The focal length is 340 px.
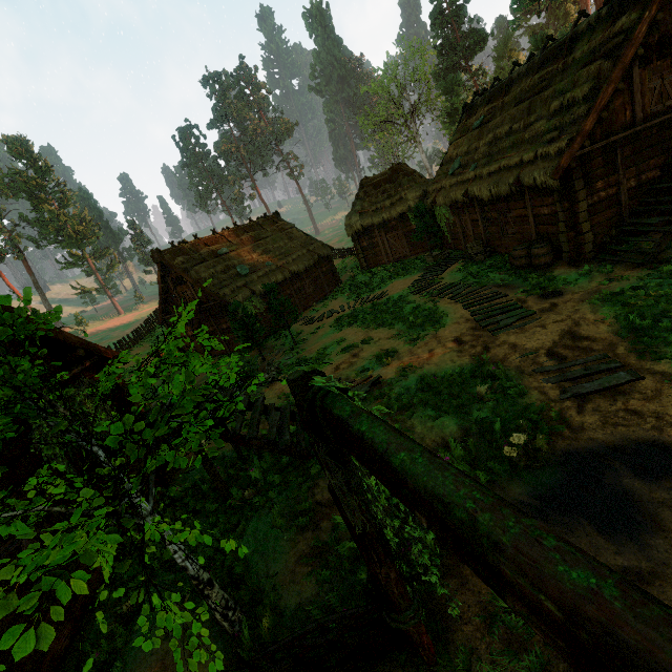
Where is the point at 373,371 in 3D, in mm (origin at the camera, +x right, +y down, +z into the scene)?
(1187, 1120, 10703)

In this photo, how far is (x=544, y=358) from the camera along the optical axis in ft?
25.6

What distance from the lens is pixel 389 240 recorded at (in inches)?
1018

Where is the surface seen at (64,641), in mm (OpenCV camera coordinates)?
(-4462, 5014, 5523)

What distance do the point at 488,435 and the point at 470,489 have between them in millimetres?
5326

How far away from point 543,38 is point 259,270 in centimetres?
4188

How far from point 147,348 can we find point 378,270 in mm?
22190

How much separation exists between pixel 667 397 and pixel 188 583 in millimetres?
8658

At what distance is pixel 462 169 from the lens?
1880cm

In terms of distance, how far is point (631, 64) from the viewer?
35.9ft

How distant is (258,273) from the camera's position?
922 inches

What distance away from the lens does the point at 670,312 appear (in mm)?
7449

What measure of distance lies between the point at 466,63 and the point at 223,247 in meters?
47.0

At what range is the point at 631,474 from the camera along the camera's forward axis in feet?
15.6

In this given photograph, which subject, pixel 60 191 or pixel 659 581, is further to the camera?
pixel 60 191

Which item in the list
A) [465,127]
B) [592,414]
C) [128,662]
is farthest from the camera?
[465,127]

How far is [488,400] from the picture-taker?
6.82m

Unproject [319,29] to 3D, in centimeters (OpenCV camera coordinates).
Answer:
(-343, -6456, 7088)

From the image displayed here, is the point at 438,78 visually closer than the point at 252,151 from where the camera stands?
Yes

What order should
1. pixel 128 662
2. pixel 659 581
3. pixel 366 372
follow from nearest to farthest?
pixel 659 581
pixel 128 662
pixel 366 372

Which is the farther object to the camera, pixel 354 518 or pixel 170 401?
pixel 170 401

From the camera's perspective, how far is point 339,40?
67750 mm

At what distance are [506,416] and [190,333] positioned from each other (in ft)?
76.1
